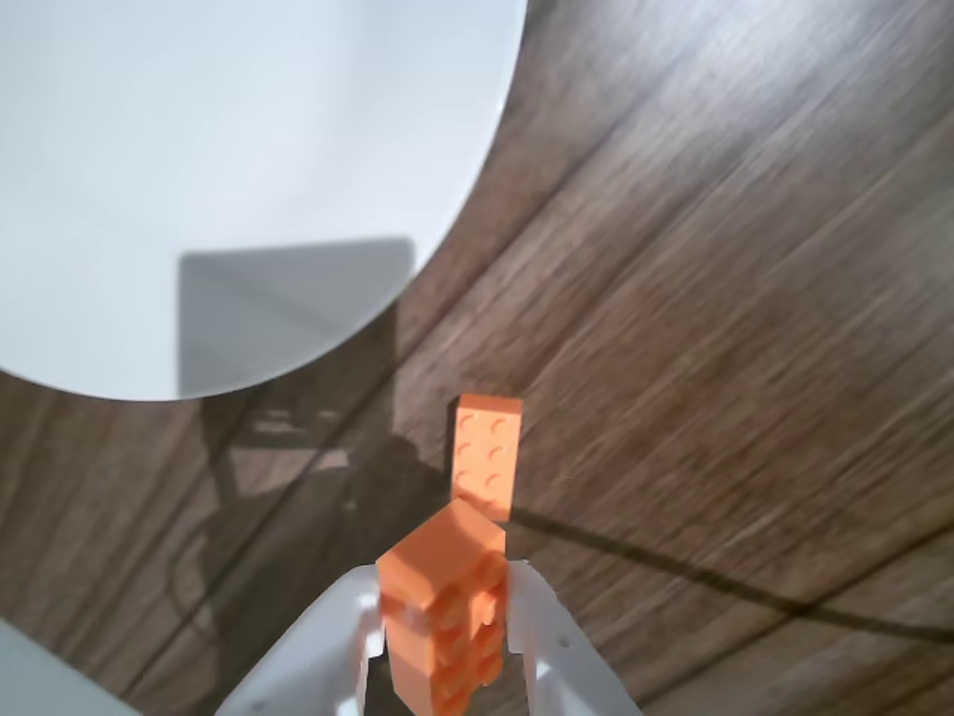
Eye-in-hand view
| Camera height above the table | 14.5 cm |
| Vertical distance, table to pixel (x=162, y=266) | 1.6 cm |
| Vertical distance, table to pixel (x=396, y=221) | 2.1 cm |
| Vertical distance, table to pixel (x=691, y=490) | 0.0 cm |
